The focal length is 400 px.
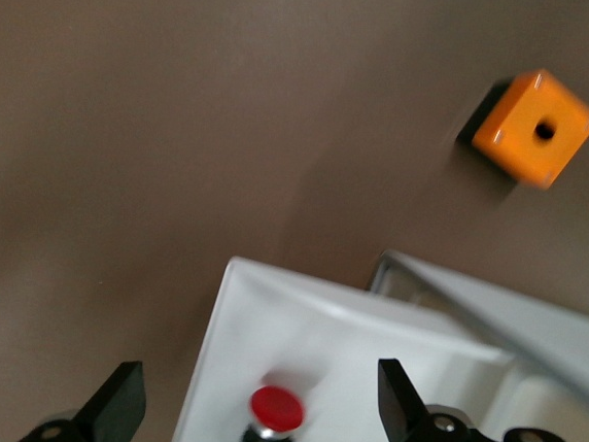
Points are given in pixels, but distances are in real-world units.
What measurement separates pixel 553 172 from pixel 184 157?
358 millimetres

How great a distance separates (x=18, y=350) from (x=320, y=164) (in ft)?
1.262

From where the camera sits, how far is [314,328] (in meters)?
0.288

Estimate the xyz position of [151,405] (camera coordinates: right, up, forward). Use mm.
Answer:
(-165, -214, 455)

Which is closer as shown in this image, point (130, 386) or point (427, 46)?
point (130, 386)

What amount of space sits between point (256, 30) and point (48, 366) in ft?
1.374

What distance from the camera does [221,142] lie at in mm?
401

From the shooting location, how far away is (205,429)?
293 millimetres

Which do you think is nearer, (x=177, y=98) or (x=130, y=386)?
(x=130, y=386)

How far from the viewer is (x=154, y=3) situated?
36.6 centimetres

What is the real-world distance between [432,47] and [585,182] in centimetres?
23.5

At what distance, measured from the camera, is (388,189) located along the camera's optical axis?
1.410 feet

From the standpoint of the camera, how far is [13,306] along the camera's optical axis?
414 millimetres

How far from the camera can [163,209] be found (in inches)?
16.12

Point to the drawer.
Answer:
(368, 360)

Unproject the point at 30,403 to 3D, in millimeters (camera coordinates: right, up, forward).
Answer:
(-299, -206, 441)

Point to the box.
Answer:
[534,129]

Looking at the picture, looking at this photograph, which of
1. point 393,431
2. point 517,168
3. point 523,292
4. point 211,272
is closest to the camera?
point 393,431

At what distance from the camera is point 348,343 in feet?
0.970
